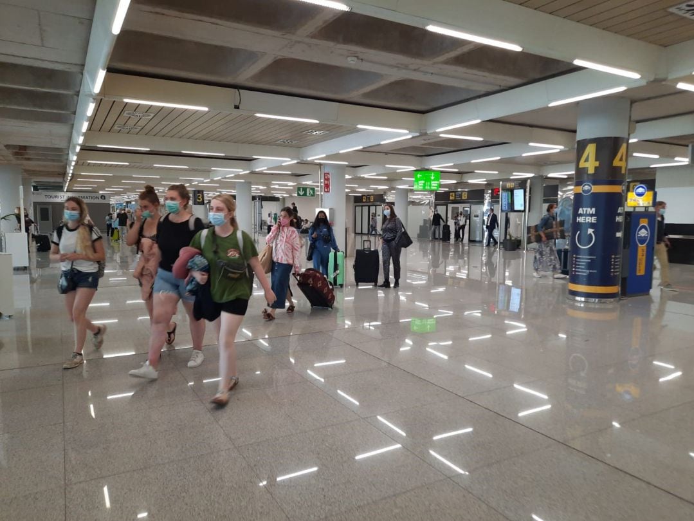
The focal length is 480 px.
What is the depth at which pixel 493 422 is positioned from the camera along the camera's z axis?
11.9ft

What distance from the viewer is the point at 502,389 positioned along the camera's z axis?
4.30 metres

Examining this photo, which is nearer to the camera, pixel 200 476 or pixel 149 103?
pixel 200 476

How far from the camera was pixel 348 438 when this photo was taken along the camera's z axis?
3.34 meters

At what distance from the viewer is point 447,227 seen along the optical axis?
3203 centimetres

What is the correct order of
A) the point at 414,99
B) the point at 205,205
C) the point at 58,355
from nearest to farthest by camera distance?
the point at 58,355 < the point at 414,99 < the point at 205,205

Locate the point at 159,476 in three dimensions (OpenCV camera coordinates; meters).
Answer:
(-1.10, 1.27, 2.84)

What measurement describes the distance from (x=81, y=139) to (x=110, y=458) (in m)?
9.68

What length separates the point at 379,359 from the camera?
17.1 ft

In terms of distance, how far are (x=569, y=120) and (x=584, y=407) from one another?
30.7 feet

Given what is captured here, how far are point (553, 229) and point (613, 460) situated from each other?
10.5 m

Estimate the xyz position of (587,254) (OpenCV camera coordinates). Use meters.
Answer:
(4.38, -0.11, 8.78)

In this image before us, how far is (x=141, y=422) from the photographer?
3.57 metres

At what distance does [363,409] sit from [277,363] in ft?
4.77

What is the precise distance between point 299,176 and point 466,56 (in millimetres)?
18690

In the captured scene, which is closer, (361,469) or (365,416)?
(361,469)

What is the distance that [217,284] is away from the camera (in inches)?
155

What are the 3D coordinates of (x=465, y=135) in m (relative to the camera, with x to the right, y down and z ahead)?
(2.78, -2.93, 11.33)

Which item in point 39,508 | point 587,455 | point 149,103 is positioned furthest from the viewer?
point 149,103

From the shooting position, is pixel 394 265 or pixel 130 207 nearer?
pixel 394 265

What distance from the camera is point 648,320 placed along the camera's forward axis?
735cm

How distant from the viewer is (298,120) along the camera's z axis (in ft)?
31.2

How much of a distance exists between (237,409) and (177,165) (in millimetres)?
16197
